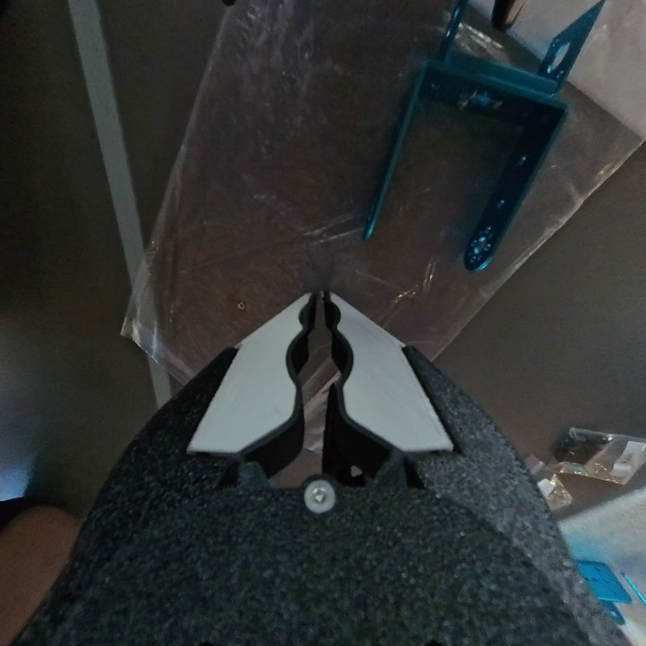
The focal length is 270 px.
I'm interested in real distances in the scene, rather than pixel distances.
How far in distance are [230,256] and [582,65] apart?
0.579 ft

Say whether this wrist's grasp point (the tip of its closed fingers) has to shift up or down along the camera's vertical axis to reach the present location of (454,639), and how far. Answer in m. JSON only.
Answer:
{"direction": "down", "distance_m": 0.058}

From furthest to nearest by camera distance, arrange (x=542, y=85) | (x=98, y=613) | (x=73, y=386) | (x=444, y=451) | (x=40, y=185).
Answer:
1. (x=73, y=386)
2. (x=40, y=185)
3. (x=542, y=85)
4. (x=444, y=451)
5. (x=98, y=613)

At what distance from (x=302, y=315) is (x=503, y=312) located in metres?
0.118

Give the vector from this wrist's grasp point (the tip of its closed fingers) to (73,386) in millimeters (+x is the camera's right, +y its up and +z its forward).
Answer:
(-182, -62, 46)

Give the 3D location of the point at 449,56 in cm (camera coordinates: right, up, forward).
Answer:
(4.5, 9.5, 9.7)

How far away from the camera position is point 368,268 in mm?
150

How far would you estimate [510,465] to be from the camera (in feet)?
0.198

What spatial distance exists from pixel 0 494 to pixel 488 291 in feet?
1.482

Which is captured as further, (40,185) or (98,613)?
(40,185)

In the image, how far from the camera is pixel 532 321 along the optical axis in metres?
0.154

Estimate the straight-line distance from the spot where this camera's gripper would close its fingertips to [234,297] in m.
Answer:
0.053

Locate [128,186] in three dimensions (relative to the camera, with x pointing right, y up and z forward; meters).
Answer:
(-0.102, 0.072, 0.142)

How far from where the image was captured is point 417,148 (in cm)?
12.6

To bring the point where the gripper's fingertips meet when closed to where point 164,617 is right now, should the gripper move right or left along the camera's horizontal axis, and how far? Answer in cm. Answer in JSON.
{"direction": "left", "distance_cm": 2.2}

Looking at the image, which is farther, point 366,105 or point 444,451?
point 366,105

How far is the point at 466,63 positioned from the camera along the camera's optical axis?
97 mm

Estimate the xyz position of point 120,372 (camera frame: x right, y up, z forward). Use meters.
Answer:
(-0.142, -0.035, 0.191)

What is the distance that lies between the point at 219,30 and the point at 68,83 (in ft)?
0.251

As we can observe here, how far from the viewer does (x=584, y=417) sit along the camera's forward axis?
17.6 cm

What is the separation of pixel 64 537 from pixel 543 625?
1.243 feet

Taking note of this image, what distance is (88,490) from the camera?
247mm

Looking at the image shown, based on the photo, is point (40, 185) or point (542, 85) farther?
point (40, 185)

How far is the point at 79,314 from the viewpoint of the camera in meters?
0.174

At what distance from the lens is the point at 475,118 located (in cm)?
12.0

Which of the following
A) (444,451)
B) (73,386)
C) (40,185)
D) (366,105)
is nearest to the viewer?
(444,451)

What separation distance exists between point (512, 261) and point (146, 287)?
0.208 meters
